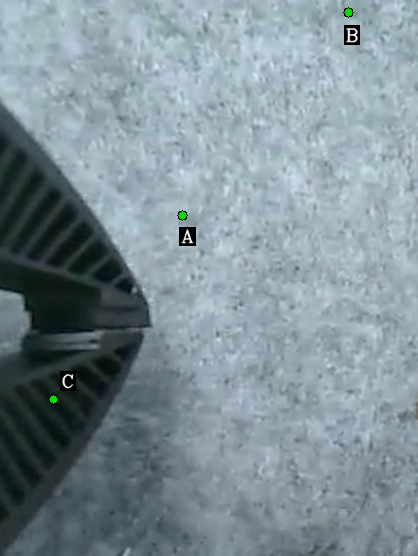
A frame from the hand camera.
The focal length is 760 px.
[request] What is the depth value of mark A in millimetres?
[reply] 174 millimeters.
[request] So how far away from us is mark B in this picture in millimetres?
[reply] 195 millimeters.
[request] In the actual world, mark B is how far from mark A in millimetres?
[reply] 68 millimeters.
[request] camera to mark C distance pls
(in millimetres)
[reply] 106 millimeters.
